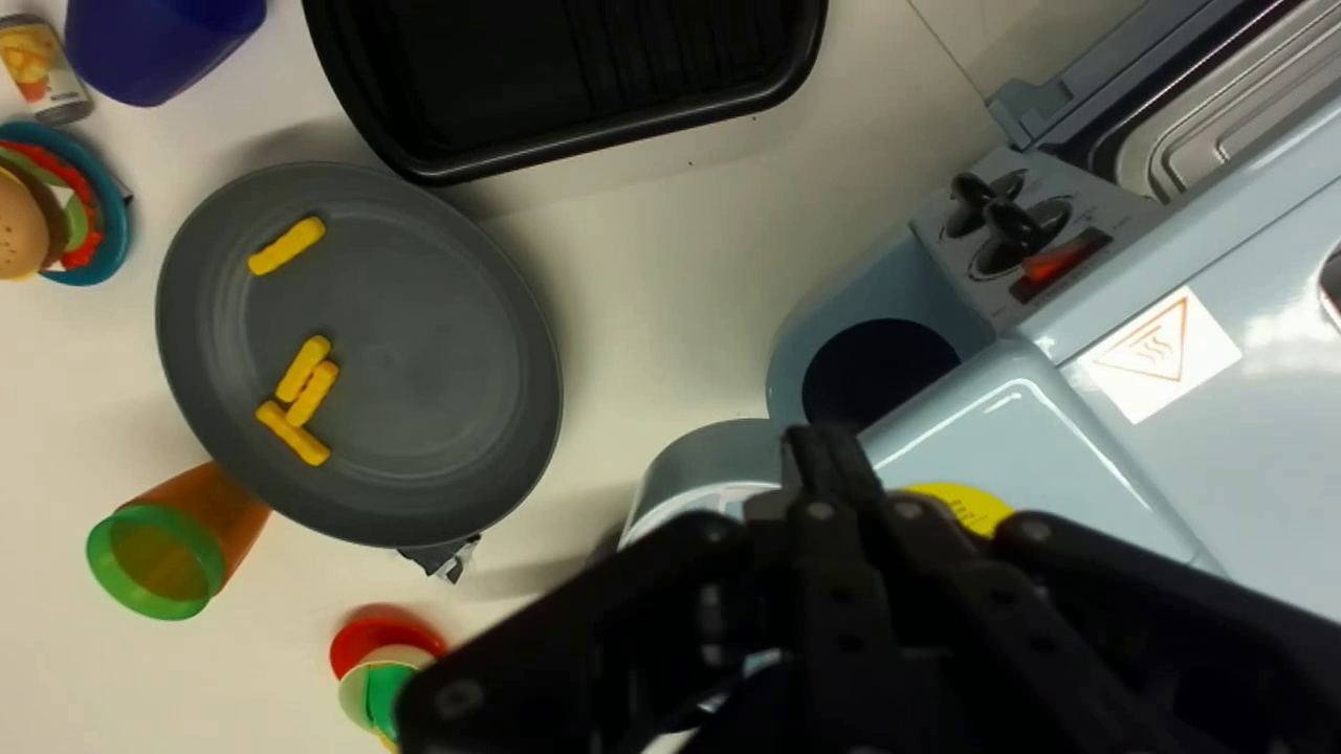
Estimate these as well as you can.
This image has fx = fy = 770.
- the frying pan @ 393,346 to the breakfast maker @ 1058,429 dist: 0.385 m
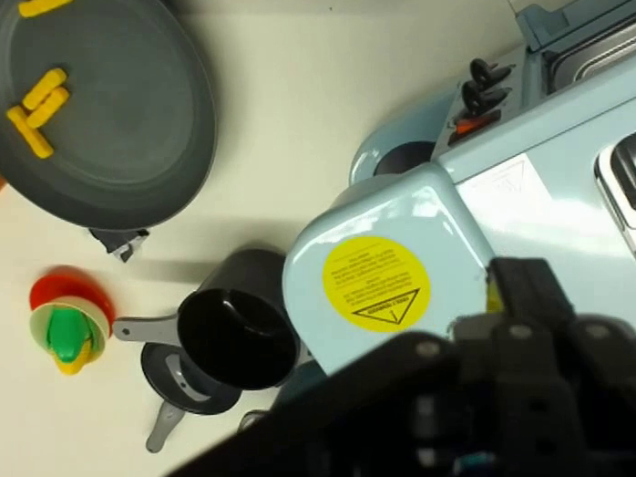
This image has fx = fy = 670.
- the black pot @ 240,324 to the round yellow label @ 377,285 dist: 0.326 m
